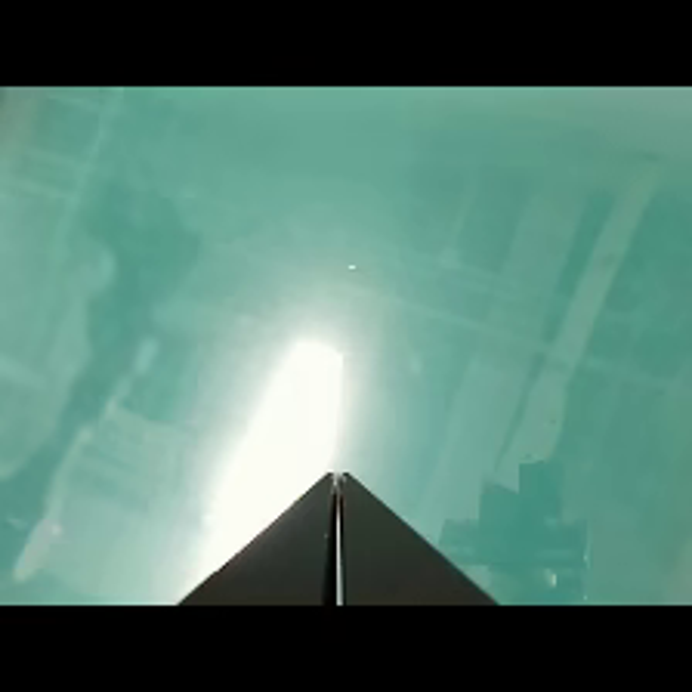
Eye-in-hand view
> what is distance of point x=356, y=566 to the camera
Answer in a sentence.
From the viewpoint of this photo, point x=356, y=566 is 12.6 cm away.
> Relative to the camera, is point x=366, y=551 nearer than point x=356, y=492? (Y/N)
Y
> Camera distance of point x=282, y=532? Answer in a sentence.
The z-distance from the camera to point x=282, y=532 is 13.1 cm.
> Quick one: depth of point x=353, y=563? Answer in a sentence.
The z-distance from the camera to point x=353, y=563 is 12.9 cm.
> Camera distance of point x=362, y=526? Answer in a sentence.
Point x=362, y=526 has a depth from the camera of 13.4 cm.
